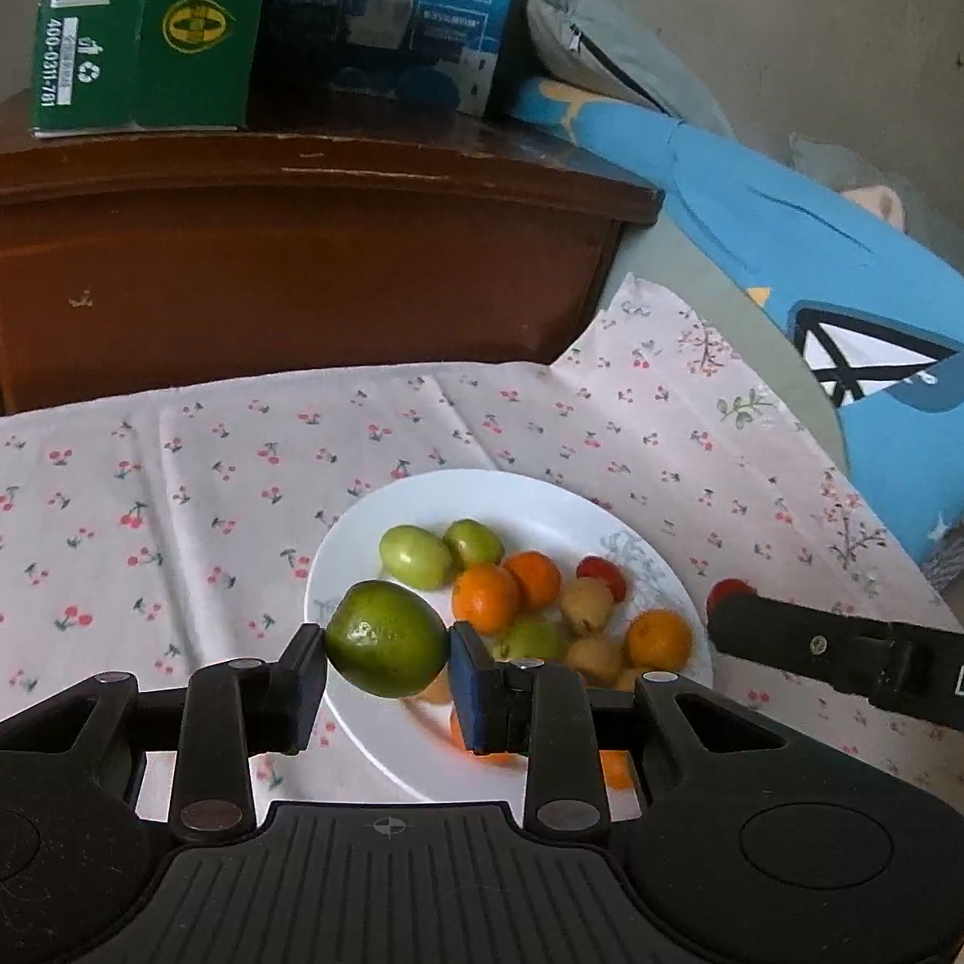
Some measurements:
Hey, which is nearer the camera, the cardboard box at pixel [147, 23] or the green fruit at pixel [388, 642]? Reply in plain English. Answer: The green fruit, it seems.
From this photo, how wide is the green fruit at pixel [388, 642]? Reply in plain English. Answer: Approximately 29 mm.
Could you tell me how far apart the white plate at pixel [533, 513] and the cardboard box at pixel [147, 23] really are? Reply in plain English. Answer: It comes to 331 mm.
